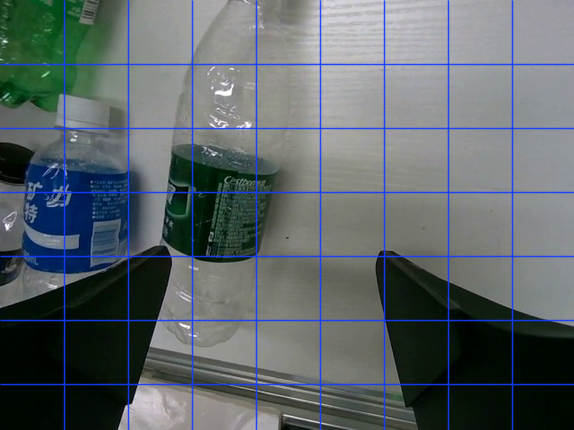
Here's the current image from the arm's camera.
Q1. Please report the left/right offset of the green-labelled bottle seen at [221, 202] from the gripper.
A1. 0.029 meters left.

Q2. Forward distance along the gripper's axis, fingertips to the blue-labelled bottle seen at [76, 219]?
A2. ~0.058 meters.

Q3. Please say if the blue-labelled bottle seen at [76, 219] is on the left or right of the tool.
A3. Left.

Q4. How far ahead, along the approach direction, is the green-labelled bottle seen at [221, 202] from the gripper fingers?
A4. ~0.044 meters.

